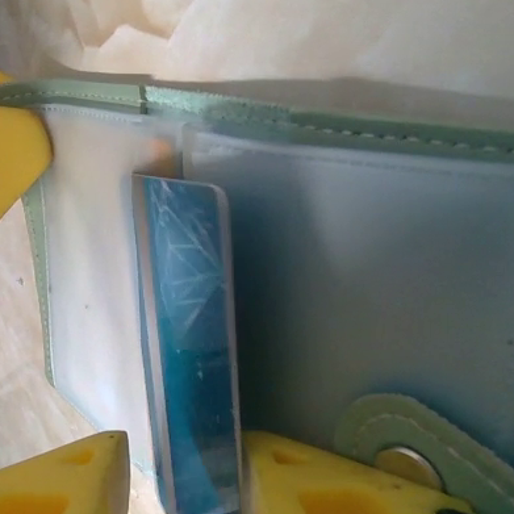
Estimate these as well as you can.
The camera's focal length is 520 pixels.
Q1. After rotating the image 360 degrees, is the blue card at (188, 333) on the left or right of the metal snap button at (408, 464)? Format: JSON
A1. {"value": "left"}

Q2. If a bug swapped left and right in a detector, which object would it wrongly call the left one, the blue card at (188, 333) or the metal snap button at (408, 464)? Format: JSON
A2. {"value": "the metal snap button"}

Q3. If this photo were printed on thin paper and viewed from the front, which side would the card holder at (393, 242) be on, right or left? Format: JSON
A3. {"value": "right"}

